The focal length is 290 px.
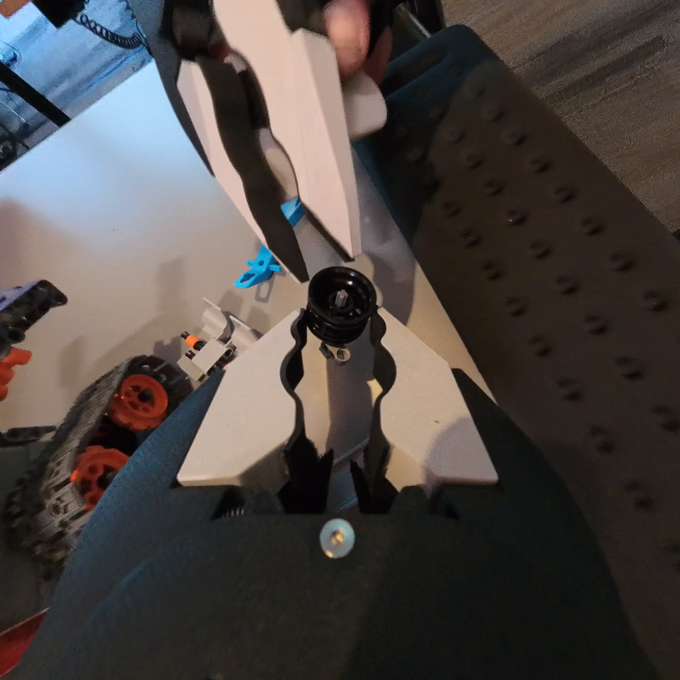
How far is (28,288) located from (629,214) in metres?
0.290

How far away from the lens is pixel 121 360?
0.228m

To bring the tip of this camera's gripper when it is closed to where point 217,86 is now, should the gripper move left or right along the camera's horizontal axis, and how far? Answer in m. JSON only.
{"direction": "left", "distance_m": 0.049}

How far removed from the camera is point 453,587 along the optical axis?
1.72 inches

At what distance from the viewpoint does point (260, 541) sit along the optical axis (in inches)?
1.91

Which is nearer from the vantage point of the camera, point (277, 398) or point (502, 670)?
point (502, 670)

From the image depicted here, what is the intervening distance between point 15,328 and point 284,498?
15.5 centimetres

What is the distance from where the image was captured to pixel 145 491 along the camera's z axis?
0.197 ft

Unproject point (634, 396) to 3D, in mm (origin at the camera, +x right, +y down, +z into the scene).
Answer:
(120, 23, 116)

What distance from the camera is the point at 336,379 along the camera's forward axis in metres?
0.174

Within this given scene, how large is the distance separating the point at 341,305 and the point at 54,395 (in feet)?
0.892

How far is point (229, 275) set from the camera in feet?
0.715

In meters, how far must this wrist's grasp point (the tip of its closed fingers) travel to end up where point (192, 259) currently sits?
0.154

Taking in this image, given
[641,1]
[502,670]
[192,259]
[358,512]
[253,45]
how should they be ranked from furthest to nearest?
[641,1], [192,259], [358,512], [253,45], [502,670]

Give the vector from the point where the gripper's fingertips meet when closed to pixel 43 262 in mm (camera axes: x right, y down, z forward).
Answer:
(-303, -63, 139)

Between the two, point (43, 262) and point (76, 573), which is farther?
point (43, 262)

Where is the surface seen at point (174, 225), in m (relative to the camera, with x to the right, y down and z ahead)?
(-0.145, -0.100, 0.249)

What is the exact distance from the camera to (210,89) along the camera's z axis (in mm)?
112

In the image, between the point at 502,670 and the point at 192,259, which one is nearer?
the point at 502,670

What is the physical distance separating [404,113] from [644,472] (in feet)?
0.733

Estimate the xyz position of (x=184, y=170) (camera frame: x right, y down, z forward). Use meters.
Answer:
(-0.143, -0.156, 0.263)

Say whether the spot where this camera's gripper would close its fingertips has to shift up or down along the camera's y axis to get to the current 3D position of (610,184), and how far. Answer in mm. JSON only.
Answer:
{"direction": "up", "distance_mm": 60}

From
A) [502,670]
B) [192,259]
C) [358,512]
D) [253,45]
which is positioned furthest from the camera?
[192,259]

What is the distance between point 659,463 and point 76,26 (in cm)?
393.6

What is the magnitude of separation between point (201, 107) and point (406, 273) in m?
0.128

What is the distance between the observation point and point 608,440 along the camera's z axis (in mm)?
115

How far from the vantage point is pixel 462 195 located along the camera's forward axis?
0.522ft
